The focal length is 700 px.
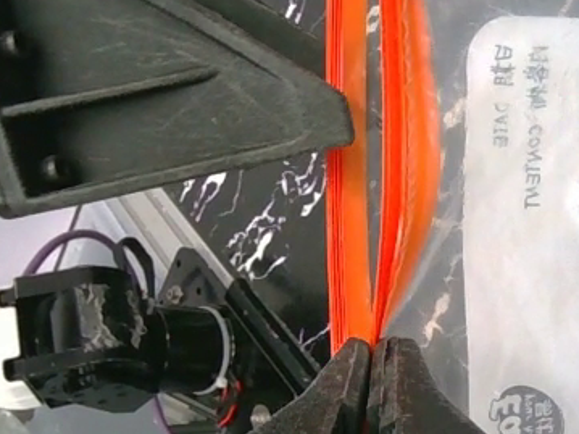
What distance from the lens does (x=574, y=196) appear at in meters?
0.334

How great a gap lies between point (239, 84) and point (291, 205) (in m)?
0.331

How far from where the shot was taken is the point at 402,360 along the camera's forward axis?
0.412 ft

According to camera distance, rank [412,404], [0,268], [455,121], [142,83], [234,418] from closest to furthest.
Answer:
[412,404] < [142,83] < [455,121] < [234,418] < [0,268]

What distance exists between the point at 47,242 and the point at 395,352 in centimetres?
70.7

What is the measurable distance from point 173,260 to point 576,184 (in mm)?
363

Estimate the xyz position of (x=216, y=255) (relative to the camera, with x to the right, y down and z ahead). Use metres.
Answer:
(-0.054, 0.032, 0.569)

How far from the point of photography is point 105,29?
17.9 centimetres

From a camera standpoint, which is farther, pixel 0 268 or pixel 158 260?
pixel 0 268

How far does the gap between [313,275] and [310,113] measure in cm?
31.1

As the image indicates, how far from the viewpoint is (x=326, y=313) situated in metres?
0.459

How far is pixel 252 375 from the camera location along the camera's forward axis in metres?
0.503

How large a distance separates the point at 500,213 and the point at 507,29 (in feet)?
0.338

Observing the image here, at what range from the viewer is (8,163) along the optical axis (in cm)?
17.9

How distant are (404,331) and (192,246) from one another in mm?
244

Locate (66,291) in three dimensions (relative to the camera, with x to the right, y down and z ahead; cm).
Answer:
(-13.2, 4.6, 44.9)

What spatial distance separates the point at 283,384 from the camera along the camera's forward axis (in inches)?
19.01

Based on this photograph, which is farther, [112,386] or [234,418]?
[234,418]

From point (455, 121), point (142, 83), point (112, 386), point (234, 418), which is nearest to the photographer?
point (142, 83)

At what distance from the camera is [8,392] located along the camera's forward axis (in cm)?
43.5

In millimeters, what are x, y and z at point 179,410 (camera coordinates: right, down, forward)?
(-85, 155, 569)

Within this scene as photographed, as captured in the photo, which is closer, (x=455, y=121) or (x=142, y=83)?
(x=142, y=83)

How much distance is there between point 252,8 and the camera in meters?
0.232
